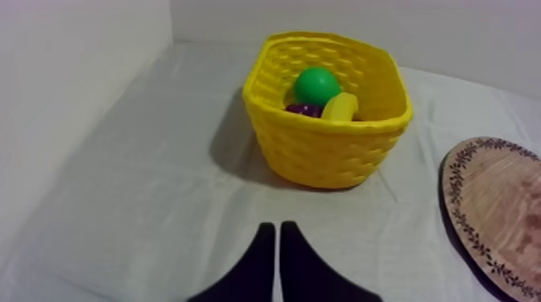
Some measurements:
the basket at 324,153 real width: 17.0 cm
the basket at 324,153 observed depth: 30.8 cm
